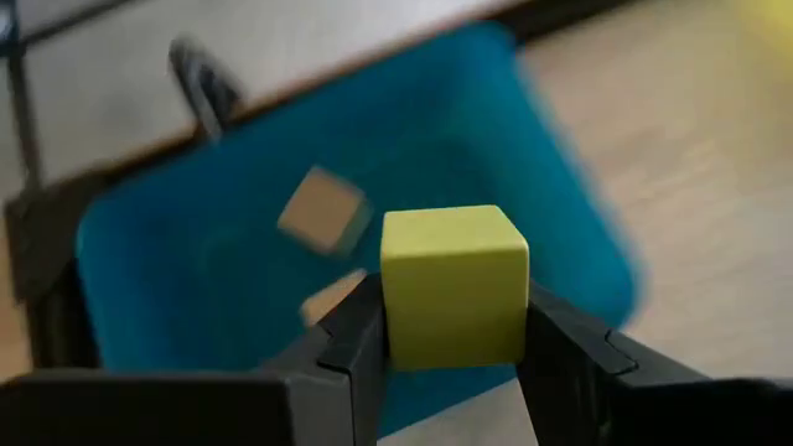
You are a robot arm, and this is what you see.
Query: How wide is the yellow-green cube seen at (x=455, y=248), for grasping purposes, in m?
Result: 0.028 m
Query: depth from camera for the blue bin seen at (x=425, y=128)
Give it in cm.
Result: 20.9 cm
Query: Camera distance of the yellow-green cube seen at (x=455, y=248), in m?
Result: 0.078 m
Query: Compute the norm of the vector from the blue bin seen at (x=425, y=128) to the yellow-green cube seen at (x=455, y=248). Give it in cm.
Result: 14.2 cm
